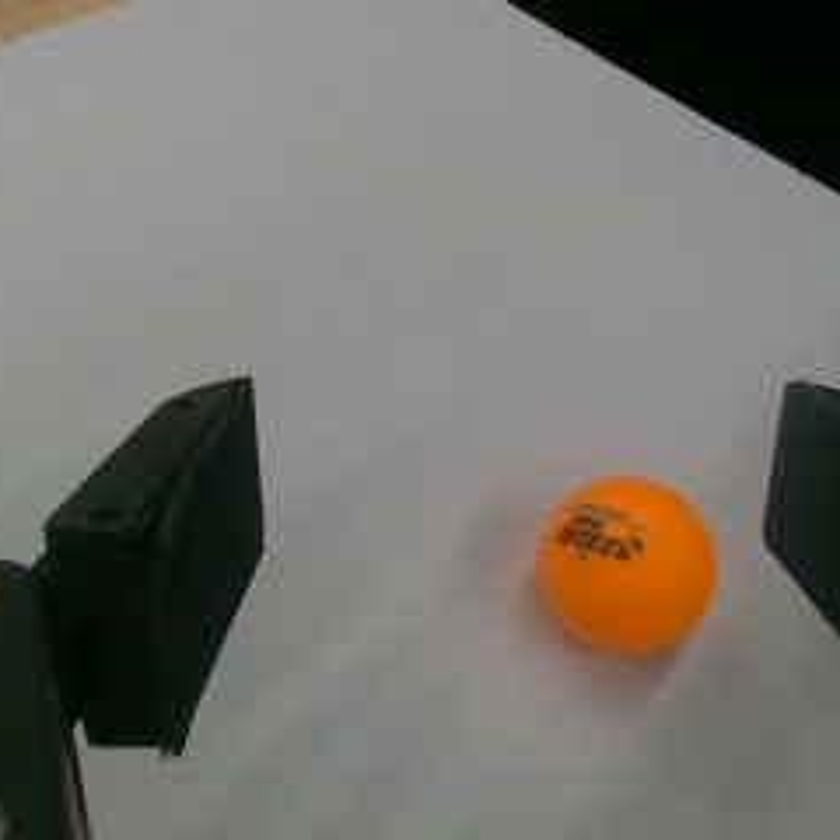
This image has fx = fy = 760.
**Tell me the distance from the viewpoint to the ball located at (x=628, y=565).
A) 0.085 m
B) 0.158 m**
B)

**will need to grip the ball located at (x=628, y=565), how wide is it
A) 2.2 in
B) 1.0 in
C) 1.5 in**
C)

